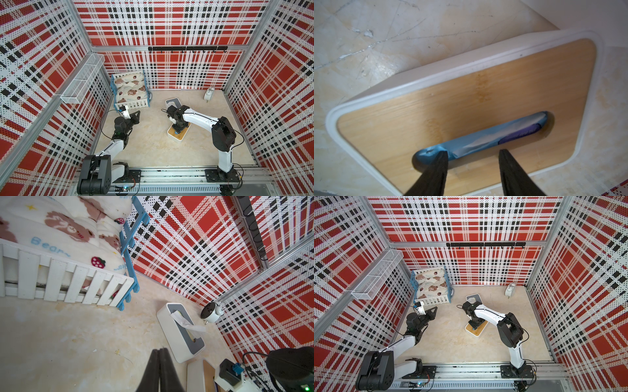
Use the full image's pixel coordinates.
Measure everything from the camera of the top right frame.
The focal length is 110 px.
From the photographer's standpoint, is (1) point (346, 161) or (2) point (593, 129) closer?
(1) point (346, 161)

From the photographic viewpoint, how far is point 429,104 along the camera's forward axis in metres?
0.069

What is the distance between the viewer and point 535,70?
0.069 m

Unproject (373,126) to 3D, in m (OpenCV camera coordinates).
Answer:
(-0.063, 0.018, 0.070)

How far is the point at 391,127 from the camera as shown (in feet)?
0.236

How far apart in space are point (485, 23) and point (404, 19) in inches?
2.92

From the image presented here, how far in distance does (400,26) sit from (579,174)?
42.1 cm

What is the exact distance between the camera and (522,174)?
67 mm

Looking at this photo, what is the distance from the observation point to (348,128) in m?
0.068

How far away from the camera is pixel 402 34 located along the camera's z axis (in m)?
0.102

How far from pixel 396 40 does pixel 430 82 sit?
73 mm

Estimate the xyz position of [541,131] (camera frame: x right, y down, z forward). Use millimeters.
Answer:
(62, 29, 99)

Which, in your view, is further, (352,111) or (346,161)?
(346,161)

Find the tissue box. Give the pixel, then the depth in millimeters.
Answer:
[466, 95], 70 millimeters

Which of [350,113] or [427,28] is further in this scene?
[427,28]

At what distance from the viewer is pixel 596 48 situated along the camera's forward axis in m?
0.067

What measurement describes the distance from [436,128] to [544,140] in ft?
0.298

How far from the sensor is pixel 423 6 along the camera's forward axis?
0.095 m
